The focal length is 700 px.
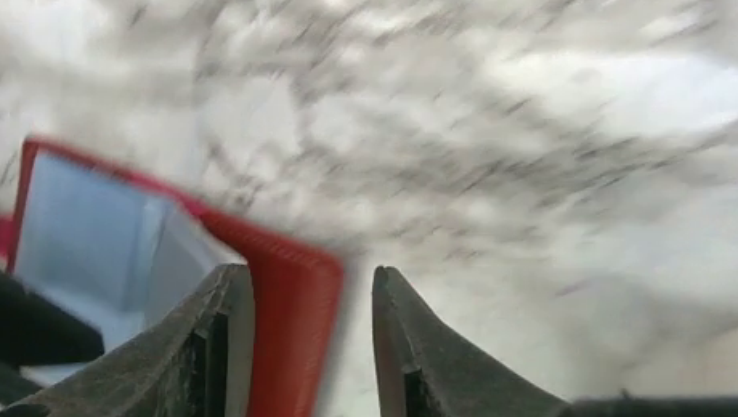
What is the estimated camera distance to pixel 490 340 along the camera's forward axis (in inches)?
8.81

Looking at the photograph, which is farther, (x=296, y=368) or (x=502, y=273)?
(x=296, y=368)

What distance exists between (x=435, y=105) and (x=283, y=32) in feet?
0.200

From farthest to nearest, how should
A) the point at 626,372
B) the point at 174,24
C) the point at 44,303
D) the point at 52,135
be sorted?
1. the point at 52,135
2. the point at 174,24
3. the point at 44,303
4. the point at 626,372

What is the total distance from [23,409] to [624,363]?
0.579 feet

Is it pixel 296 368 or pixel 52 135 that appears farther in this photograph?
pixel 52 135

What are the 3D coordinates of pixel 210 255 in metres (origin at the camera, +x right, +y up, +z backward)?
(-0.053, -0.016, -0.233)

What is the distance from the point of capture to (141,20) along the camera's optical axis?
0.264 metres

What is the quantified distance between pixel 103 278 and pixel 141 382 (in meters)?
0.205

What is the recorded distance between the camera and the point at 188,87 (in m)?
0.259

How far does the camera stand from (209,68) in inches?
9.99

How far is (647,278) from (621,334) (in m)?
0.018

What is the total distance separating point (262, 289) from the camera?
24.6 cm

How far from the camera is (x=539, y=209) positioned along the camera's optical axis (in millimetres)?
213

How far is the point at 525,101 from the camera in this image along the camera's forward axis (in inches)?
8.29

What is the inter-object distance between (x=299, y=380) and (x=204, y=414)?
0.496 ft

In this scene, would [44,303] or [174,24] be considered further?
[174,24]

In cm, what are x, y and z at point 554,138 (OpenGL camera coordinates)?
(5.5, 2.1, -20.9)

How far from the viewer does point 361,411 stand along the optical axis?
24.5 centimetres

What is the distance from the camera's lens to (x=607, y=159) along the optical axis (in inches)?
8.01

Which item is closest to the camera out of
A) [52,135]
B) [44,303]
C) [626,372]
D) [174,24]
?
[626,372]

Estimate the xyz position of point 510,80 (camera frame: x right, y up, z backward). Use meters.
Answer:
(0.042, 0.039, -0.212)

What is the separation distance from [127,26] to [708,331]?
227mm
